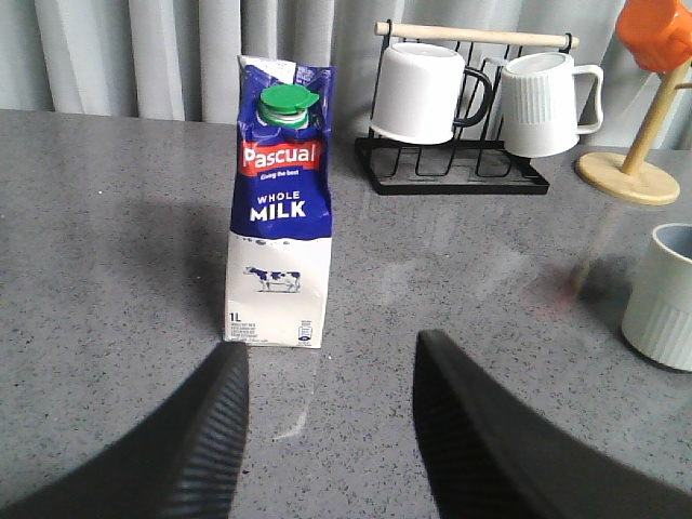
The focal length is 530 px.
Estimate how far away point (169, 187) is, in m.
0.58
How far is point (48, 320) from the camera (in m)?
0.40
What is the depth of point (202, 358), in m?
0.39
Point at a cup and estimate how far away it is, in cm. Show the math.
Position in the image: (656, 321)
Endpoints: (656, 227), (656, 360)
Apparent size = 360 - 227 = 133 px
Real size ≈ 10.6 cm
Depth = focal length × real size / apparent size = 530 × 10.6 / 133 = 42.2 cm
